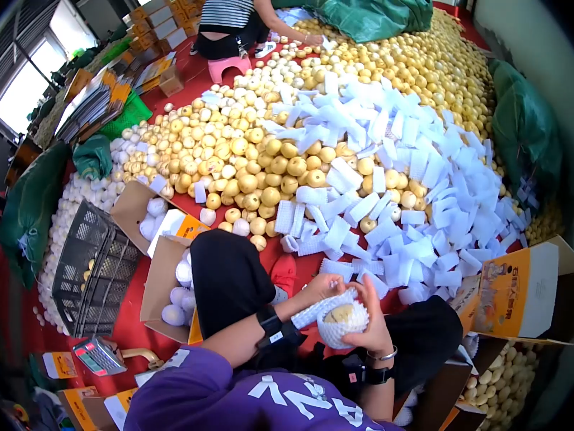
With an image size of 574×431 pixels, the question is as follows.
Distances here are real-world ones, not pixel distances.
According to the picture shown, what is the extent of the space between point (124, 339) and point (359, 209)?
1.247 m

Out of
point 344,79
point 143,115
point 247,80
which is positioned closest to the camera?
point 344,79

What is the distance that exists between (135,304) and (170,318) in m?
0.418

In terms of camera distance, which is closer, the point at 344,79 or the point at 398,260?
the point at 398,260

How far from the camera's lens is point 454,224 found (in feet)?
2.137

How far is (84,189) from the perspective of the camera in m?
1.031

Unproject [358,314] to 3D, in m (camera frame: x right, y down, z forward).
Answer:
(0.109, 0.150, 0.299)

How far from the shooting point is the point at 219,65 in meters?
1.204

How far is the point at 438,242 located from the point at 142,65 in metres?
2.951

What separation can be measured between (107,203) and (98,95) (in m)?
0.682

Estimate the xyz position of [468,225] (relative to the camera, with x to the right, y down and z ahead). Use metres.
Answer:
(0.699, 0.036, 0.634)

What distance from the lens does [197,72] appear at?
150.5 cm

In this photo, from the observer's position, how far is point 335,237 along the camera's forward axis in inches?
29.09

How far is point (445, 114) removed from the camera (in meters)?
0.790

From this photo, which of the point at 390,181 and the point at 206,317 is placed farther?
the point at 390,181

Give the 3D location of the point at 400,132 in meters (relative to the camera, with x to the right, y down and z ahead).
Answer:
(0.439, -0.317, 0.727)

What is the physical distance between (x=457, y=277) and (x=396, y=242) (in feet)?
0.997

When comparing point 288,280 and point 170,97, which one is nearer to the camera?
point 288,280

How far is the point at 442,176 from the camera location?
664 mm

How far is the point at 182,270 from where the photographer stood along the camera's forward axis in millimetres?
650

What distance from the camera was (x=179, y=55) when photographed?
61.12 inches

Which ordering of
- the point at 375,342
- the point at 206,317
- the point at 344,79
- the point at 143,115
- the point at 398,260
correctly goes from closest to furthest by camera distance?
the point at 375,342, the point at 206,317, the point at 398,260, the point at 344,79, the point at 143,115

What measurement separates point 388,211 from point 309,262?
1.135ft
